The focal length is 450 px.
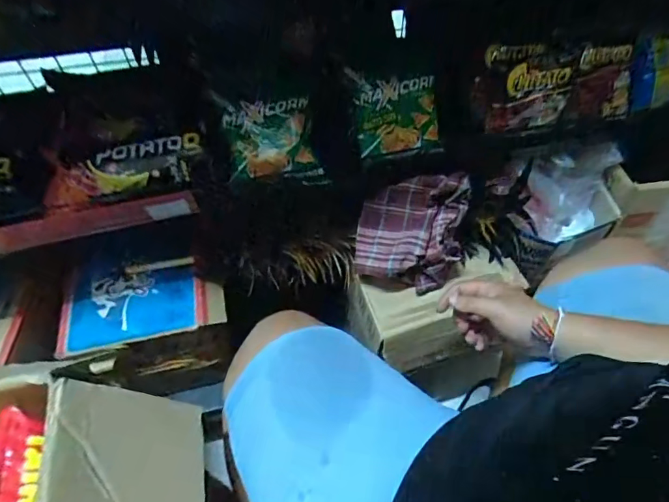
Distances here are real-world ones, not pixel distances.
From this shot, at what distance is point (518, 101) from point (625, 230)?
39.5cm

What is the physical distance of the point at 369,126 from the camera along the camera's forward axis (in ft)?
1.97

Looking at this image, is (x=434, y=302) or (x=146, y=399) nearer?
(x=146, y=399)

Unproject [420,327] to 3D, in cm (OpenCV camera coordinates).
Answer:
(12.5, 11.0, 63.9)

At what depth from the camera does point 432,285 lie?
65.0 centimetres

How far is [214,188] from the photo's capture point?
0.60 metres

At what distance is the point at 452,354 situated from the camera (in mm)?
708

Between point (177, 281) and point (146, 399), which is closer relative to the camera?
point (146, 399)

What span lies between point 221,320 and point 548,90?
55.7cm

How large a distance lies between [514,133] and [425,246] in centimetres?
20.6

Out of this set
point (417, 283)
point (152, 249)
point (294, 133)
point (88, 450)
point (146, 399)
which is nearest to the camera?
point (88, 450)

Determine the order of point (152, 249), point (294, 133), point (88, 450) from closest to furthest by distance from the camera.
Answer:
point (88, 450)
point (294, 133)
point (152, 249)

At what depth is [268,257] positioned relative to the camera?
67.9 cm

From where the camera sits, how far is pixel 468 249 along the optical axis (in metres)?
0.71

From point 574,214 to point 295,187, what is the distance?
47.9 cm

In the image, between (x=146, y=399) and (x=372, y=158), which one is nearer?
(x=146, y=399)

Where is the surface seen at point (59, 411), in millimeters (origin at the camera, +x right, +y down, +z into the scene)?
(-223, 131, 390)

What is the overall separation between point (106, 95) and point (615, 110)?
2.278 ft

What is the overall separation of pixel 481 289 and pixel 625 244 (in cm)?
48.5

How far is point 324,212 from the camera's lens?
646 mm

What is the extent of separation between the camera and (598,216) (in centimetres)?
71.4

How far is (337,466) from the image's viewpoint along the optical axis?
436mm

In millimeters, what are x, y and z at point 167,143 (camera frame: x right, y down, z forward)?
(-206, -135, 584)
